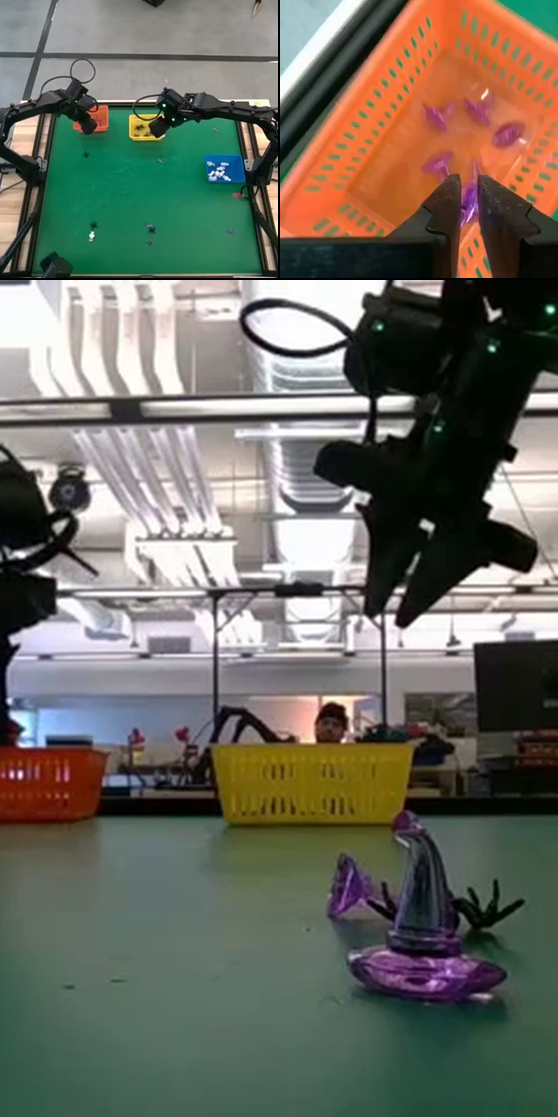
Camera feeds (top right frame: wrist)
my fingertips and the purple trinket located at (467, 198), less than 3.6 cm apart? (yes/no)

No.

